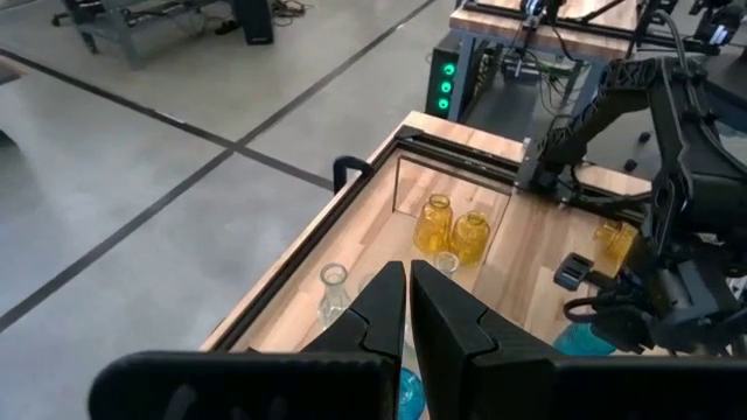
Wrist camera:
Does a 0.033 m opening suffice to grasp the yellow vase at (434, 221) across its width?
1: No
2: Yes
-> 1: No
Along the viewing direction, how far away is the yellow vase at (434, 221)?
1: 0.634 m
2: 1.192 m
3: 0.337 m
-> 1: 0.634 m
